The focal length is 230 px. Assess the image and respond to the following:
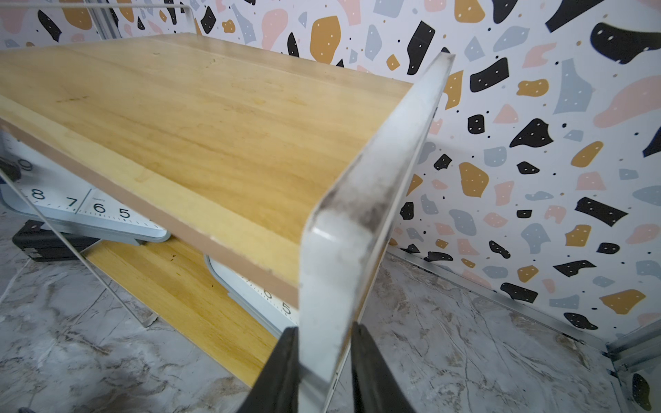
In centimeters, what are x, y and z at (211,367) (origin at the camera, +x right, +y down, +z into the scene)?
(-16.0, 21.2, 32.3)

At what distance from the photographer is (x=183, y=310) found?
217mm

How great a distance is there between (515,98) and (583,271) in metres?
0.293

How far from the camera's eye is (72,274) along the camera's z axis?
15.81 inches

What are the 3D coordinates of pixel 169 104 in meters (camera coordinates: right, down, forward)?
(-0.084, -0.050, 0.124)

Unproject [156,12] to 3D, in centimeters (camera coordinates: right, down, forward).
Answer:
(-36.4, -38.7, 49.6)

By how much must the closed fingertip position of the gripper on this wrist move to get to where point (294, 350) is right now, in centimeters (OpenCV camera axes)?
(-1.1, -0.6, -2.0)

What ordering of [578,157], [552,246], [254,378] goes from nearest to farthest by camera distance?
[254,378] → [578,157] → [552,246]

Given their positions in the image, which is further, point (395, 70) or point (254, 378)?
point (395, 70)

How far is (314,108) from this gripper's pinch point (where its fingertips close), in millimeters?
111

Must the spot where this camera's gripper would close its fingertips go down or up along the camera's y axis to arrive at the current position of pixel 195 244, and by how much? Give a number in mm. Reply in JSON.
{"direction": "up", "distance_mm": 39}

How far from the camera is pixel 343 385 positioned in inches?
12.56

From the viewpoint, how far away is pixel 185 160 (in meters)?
0.089

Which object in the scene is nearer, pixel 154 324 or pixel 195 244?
pixel 195 244

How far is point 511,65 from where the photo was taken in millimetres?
291

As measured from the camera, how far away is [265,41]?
1.389ft

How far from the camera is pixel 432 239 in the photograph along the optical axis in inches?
18.78

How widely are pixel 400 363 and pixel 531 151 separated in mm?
342

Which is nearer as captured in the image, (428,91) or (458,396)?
(428,91)

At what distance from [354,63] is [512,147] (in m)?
0.264

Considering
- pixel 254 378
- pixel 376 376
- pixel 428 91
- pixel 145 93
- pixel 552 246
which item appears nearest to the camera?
pixel 376 376

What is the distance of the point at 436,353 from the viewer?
1.174 ft

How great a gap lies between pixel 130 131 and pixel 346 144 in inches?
3.76

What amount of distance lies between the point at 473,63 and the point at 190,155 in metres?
0.365

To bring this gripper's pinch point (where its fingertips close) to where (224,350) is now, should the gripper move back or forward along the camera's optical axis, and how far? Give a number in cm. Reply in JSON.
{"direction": "forward", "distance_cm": 10.2}

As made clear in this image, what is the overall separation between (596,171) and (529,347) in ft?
0.881

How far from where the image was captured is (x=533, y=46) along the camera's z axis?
0.274 m
